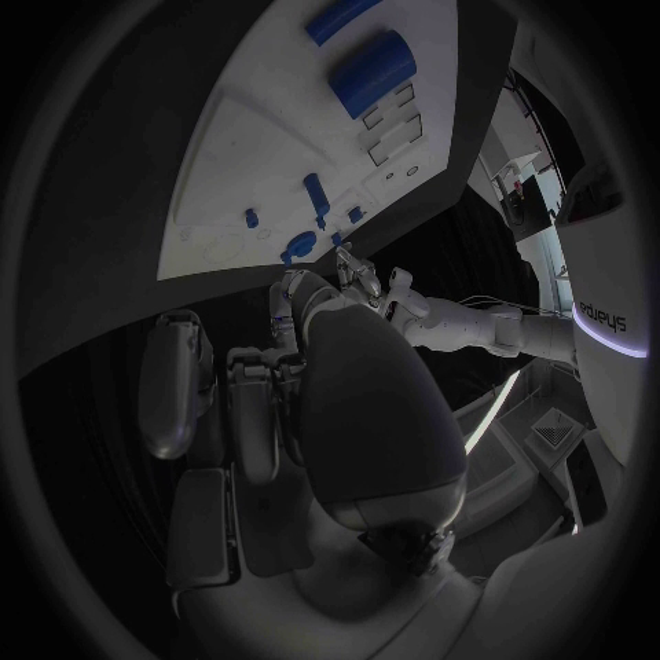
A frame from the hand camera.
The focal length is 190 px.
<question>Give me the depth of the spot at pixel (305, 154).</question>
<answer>Approximately 14.3 centimeters.</answer>
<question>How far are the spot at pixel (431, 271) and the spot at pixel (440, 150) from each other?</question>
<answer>Roughly 96.2 centimeters.</answer>
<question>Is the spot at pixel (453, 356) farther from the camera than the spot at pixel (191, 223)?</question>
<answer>Yes.</answer>
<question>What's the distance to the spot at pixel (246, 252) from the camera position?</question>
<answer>Roughly 27.6 centimeters from the viewpoint.</answer>
